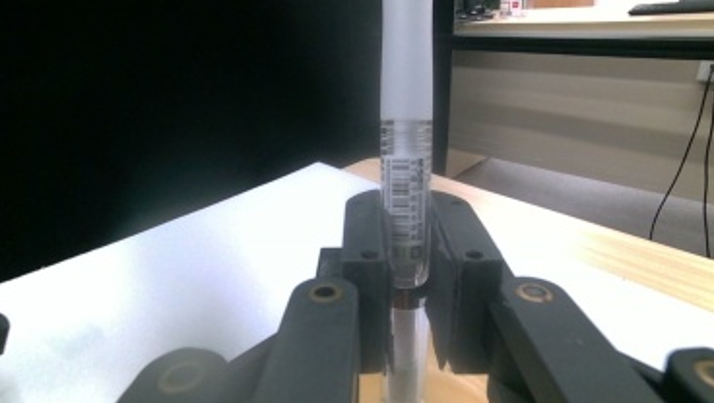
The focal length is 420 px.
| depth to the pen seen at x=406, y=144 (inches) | 3 |
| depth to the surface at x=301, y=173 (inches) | 22 |
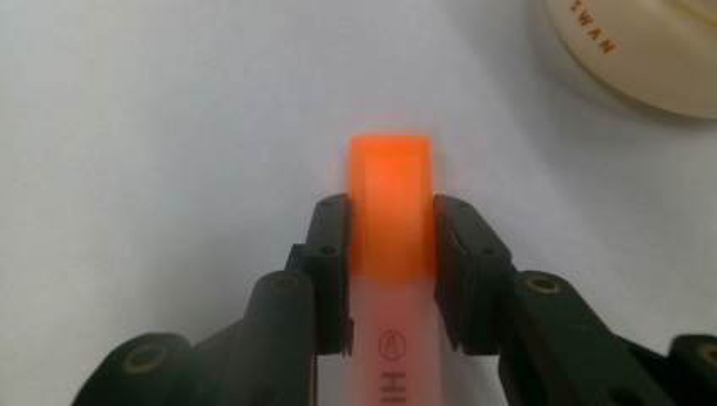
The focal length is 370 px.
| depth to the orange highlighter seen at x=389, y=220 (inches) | 3 |
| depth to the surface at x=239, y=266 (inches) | 4 |
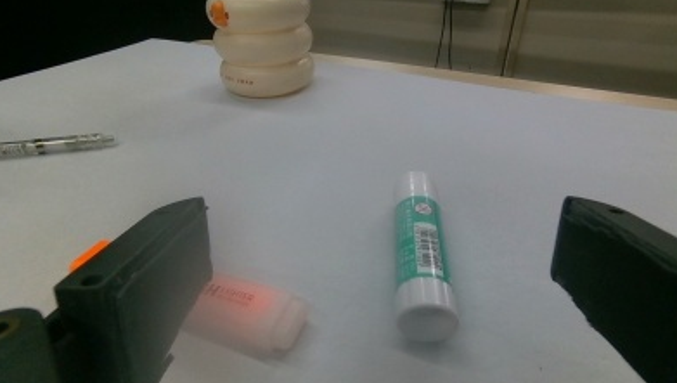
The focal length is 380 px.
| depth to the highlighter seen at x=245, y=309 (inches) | 6 |
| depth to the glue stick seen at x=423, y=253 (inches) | 7 |
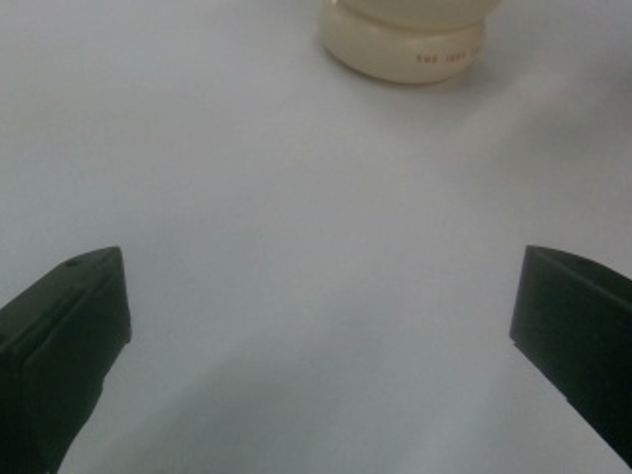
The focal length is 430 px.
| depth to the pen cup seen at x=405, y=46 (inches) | 9 |
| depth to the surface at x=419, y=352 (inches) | 6 |
